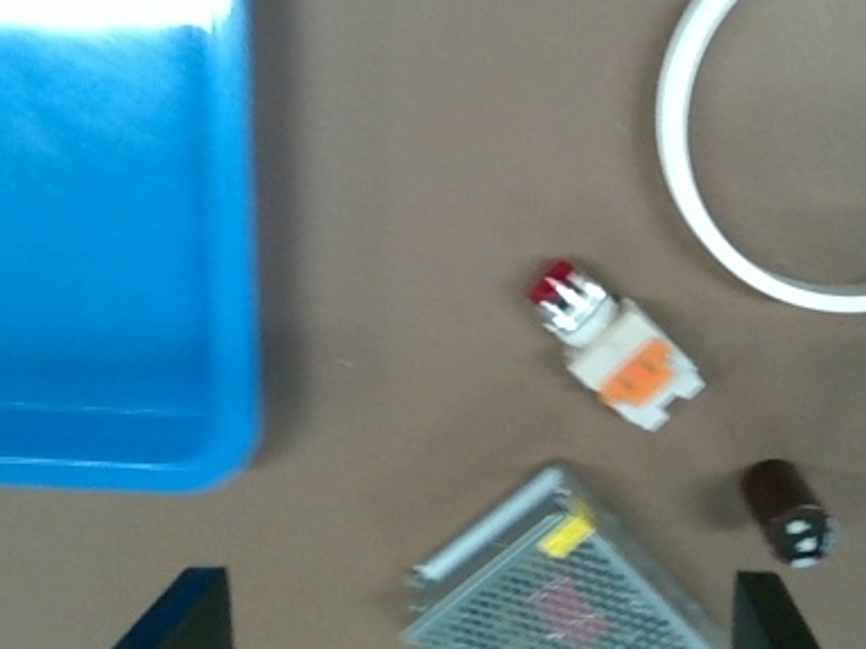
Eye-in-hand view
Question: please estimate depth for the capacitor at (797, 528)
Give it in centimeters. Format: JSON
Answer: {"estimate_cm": 36.8}

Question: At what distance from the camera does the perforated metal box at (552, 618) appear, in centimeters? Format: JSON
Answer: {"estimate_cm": 38.8}

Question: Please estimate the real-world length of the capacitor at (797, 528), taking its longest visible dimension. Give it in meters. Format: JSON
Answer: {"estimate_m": 0.051}

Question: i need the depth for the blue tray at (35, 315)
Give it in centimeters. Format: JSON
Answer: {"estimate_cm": 38.5}

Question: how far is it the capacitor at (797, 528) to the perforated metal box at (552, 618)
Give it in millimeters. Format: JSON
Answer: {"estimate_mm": 114}

